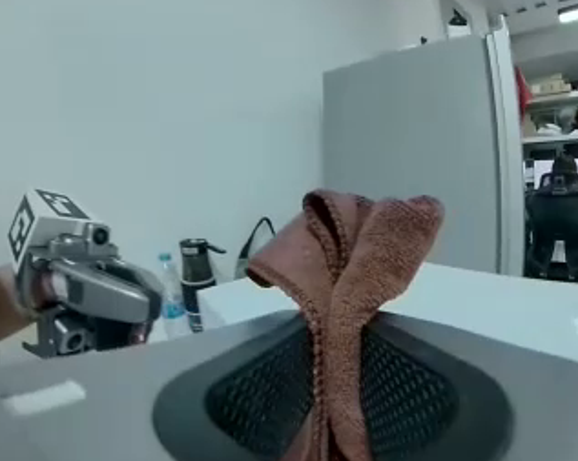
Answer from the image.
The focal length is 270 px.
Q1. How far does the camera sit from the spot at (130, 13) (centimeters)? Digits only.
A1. 57.8

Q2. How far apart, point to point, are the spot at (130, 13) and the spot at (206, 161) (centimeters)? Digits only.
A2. 46.7

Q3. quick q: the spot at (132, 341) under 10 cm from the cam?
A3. No

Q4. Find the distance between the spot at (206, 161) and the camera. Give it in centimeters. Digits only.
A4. 76.7

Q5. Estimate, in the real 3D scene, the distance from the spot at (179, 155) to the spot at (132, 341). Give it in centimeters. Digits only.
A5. 60.8

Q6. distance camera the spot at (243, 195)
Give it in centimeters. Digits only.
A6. 83.8

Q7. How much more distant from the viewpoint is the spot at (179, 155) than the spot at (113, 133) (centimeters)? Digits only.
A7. 9.5

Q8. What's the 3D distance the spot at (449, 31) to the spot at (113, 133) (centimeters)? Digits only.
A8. 100.2

